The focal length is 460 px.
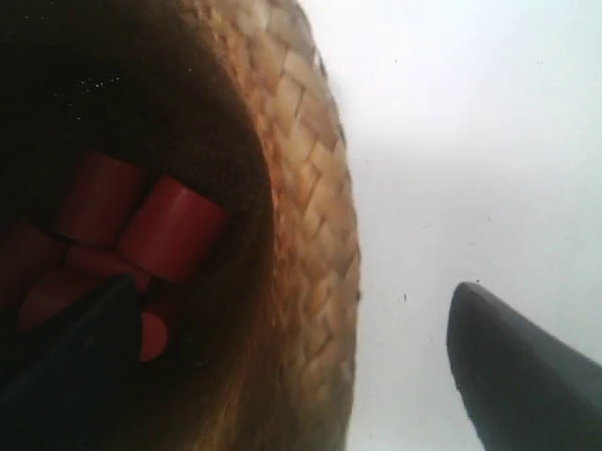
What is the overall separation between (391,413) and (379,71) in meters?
0.26

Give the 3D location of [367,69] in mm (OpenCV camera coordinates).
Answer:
(54, -109, 370)

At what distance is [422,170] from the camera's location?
1.200ft

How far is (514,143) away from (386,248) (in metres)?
0.14

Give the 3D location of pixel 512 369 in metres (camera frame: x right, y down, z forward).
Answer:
(0.036, 0.028, 0.079)

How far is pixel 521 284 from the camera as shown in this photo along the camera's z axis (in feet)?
1.19

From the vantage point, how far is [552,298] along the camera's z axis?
0.36 m

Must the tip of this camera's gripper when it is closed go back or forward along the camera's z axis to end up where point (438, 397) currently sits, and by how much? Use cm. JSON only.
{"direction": "back", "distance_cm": 3.1}

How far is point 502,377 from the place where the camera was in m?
0.08

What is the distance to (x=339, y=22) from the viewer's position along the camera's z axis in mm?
371

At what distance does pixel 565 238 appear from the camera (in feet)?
1.21

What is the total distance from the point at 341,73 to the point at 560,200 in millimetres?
201

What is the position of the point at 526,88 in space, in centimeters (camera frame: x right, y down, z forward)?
(18.4, -9.5, 38.0)

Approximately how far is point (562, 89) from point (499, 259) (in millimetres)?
151

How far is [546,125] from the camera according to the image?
1.241 ft

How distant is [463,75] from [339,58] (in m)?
0.10

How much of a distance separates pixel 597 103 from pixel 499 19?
10.7 centimetres

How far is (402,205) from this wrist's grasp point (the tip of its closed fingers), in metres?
0.26

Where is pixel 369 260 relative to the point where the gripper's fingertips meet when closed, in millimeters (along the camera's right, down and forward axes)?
(54, 11, 236)

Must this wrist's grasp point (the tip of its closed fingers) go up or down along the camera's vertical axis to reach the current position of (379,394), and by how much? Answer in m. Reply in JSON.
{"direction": "down", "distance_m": 0.108}

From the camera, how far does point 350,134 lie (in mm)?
364

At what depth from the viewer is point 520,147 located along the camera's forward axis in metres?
0.38
